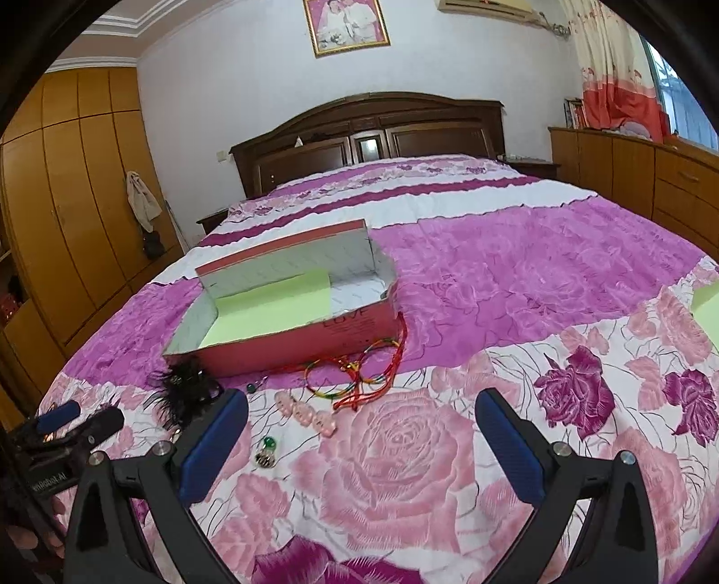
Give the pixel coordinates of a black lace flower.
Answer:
[184,387]

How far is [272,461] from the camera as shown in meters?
0.184

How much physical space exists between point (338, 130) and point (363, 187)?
3.062 ft

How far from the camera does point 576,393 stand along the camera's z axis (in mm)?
171

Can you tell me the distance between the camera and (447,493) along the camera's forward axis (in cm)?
14.0

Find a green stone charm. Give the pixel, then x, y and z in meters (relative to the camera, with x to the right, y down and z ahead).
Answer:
(268, 449), at (-0.074, 0.111, 0.194)

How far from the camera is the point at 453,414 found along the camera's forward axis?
186 mm

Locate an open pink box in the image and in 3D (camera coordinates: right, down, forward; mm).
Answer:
[288, 346], at (-70, 33, 258)

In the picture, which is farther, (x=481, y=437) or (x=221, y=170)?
(x=221, y=170)

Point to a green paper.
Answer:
(708, 310)

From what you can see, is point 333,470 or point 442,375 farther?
point 442,375

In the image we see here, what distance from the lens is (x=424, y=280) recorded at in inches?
13.35

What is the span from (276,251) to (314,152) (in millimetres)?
1663

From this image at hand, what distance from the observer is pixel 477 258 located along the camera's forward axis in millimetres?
361

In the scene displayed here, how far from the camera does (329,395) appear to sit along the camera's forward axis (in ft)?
0.748

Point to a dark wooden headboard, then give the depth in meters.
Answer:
[369, 130], 1.608 meters

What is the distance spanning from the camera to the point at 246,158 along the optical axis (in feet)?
5.704

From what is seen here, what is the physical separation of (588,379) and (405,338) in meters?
0.185

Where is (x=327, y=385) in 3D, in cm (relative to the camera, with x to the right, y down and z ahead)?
(-3.0, 6.6, 24.2)

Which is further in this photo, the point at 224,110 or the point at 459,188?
the point at 224,110

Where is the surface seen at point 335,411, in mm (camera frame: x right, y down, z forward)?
(-21, 82, 217)

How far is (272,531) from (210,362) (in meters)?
0.191
